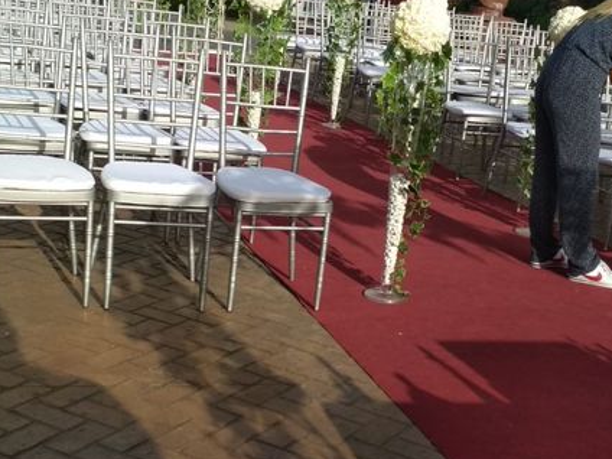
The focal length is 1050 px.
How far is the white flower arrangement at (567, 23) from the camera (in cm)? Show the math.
Endpoints: (548, 39), (581, 7)
True size ≈ 31.7 cm
Size in pixels = √((581 - 548)² + (39 - 7)²) = 46 px
Distance from the camera = focal length · true size / size in pixels = 1050 · 31.7 / 46 = 723.6 cm
